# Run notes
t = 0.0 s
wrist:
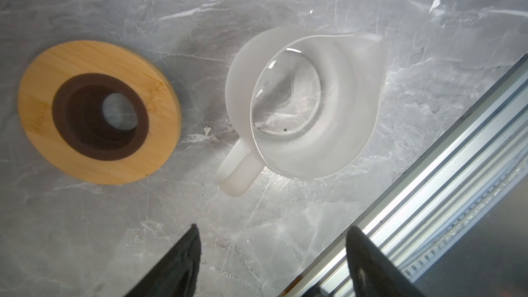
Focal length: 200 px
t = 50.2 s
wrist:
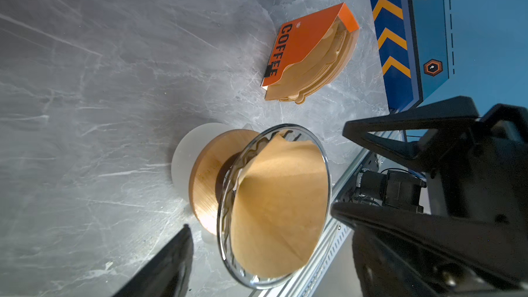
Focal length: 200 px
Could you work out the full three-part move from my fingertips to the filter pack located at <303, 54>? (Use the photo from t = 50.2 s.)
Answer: 1.8 inches to the right / 1.9 inches up / 8.7 inches forward
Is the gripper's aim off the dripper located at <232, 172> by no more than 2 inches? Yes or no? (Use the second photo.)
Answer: Yes
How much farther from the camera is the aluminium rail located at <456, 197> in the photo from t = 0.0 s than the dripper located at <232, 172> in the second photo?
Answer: 5.7 inches
